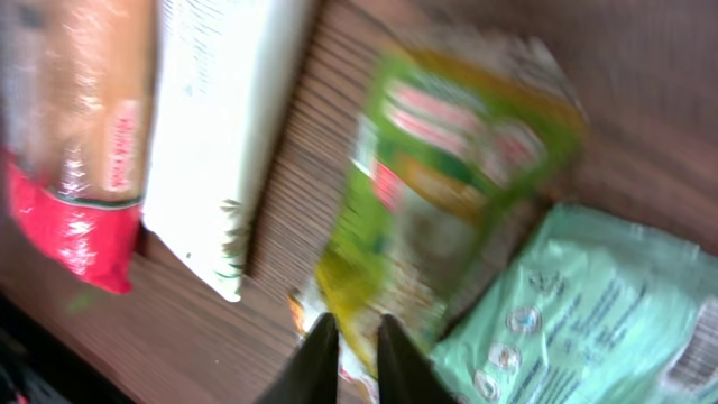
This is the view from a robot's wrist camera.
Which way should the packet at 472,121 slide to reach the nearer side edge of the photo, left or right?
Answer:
right
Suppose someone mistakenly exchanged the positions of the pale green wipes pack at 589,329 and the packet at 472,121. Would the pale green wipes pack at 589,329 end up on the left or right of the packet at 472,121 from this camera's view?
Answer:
left
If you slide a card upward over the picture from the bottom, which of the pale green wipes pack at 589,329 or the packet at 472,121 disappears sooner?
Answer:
the pale green wipes pack
